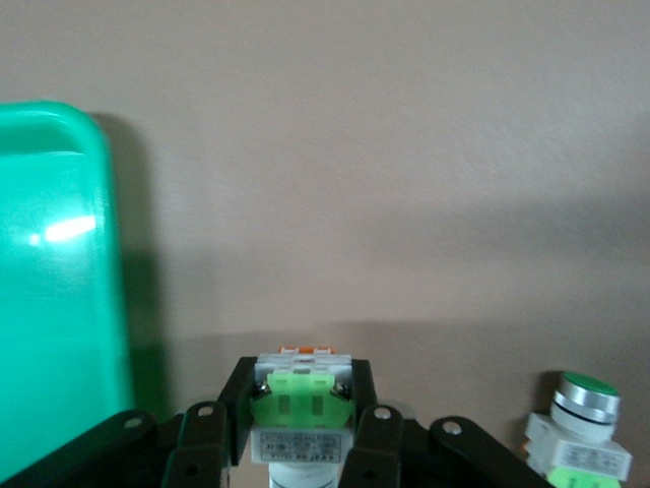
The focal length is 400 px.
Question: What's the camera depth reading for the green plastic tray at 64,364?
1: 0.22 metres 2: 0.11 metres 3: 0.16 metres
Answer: 1

